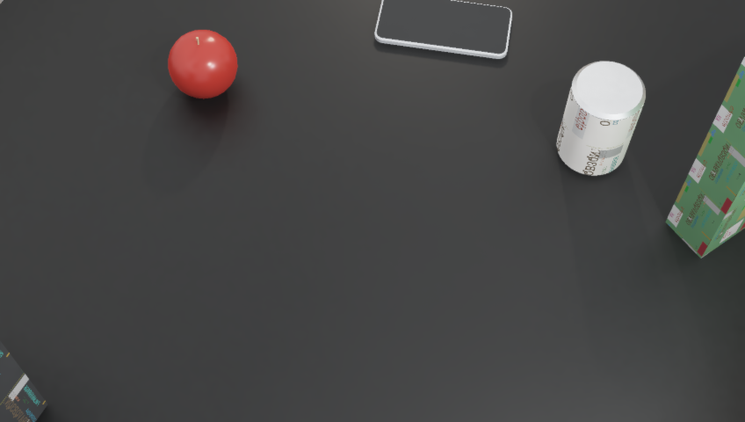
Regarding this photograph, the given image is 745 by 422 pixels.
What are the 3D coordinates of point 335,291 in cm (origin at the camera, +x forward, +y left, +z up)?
(106.2, 3.8, -8.1)

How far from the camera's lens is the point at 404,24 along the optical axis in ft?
4.034

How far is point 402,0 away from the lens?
4.095 ft

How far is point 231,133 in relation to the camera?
1.161m

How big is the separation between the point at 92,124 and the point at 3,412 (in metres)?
0.363

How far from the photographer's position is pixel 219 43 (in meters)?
1.142

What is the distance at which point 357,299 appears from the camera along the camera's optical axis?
1057mm

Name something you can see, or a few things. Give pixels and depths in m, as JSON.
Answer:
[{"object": "can", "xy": [600, 117], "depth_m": 1.041}]

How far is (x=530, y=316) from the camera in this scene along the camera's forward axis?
3.439 feet

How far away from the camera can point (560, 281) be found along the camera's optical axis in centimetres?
106.8

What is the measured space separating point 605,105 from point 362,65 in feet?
0.984

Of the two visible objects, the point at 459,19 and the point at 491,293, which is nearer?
the point at 491,293

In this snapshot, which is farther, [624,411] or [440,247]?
[440,247]

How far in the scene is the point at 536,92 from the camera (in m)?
1.189

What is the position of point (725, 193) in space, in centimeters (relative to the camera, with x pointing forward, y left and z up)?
(98.8, -33.1, 1.6)

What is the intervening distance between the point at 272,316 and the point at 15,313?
25.6 cm

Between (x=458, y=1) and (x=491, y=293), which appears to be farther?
(x=458, y=1)

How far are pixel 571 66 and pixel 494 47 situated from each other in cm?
9.1
